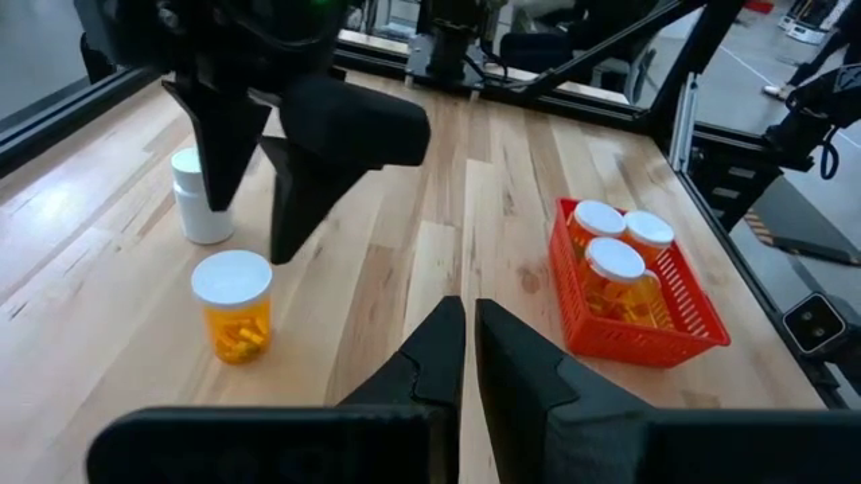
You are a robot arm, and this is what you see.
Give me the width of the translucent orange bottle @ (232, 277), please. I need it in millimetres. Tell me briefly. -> Side to side, the width of the translucent orange bottle @ (232, 277) is about 38 millimetres.
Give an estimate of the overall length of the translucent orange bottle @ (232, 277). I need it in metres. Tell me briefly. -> At full length, the translucent orange bottle @ (232, 277) measures close to 0.075 metres.
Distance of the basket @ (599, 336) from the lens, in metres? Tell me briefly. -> In camera coordinates, the basket @ (599, 336) has a depth of 0.328 metres.
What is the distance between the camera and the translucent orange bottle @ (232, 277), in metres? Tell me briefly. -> The range from the camera to the translucent orange bottle @ (232, 277) is 0.259 metres.
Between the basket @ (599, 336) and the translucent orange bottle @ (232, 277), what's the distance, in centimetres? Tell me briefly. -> The distance from the basket @ (599, 336) to the translucent orange bottle @ (232, 277) is 26.0 centimetres.
